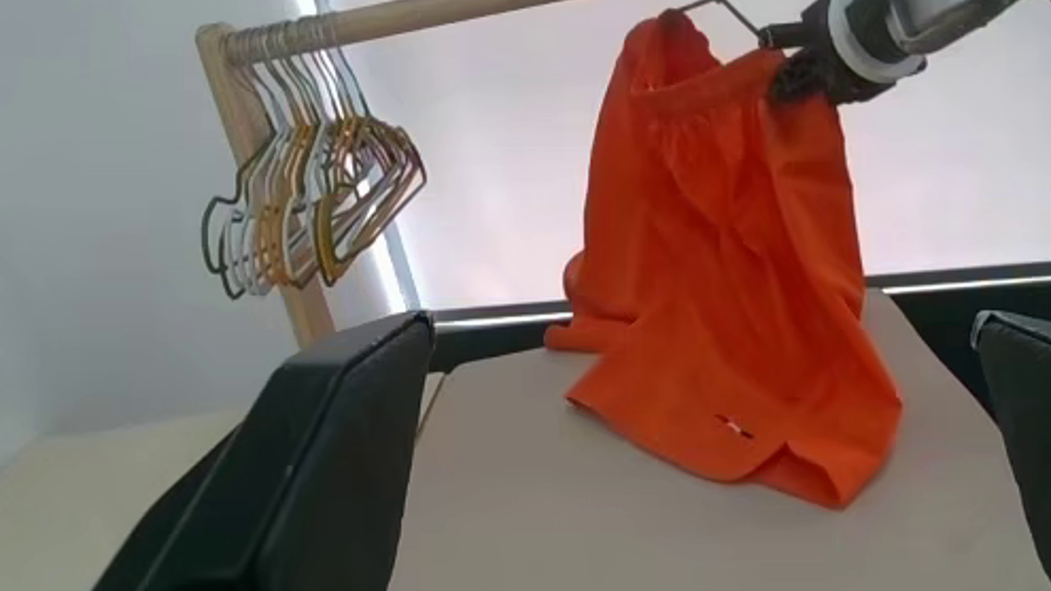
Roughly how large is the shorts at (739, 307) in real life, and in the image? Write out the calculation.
Real size ~ 25.3 cm
Edge pixels: (700, 474), (788, 100)
Size in pixels = sqrt((788 - 700)**2 + (474 - 100)**2) = 384 px
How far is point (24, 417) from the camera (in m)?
0.78
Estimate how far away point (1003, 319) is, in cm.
10.5
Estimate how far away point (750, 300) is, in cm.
61.4
